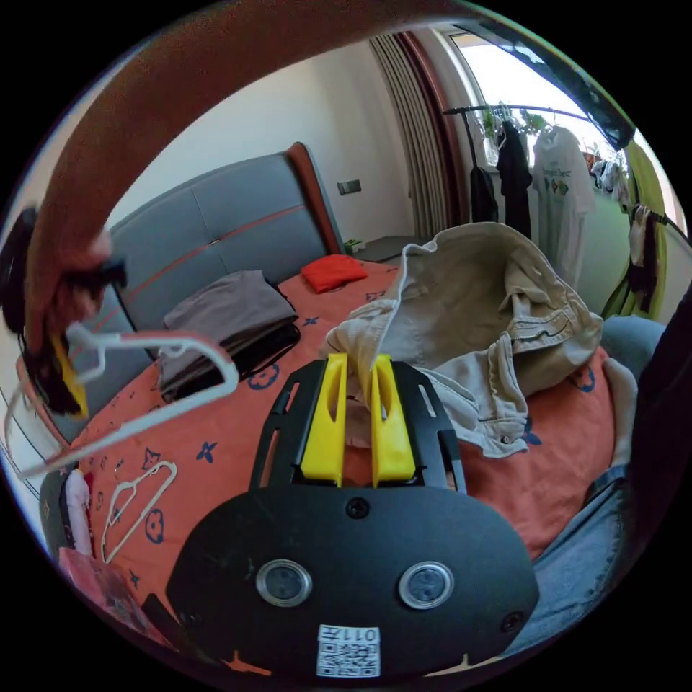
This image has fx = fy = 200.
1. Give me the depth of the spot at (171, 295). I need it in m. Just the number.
0.696
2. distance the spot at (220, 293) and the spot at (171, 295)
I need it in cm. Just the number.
43.6
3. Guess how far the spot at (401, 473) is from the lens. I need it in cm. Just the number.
6.0
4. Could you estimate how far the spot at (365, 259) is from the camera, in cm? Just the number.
112.8
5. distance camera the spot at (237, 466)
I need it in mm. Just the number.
289
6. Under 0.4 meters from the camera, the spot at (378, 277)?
No.
